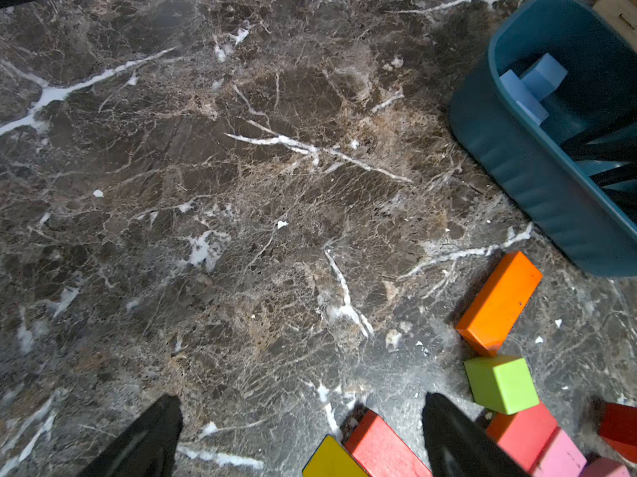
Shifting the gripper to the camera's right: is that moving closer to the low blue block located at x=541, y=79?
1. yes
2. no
1. yes
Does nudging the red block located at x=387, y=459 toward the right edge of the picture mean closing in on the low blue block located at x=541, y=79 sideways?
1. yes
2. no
1. yes
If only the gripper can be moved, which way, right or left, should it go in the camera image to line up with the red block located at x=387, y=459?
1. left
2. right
2. right
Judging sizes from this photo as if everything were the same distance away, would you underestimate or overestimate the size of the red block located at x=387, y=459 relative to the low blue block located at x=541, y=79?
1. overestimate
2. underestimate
1. overestimate
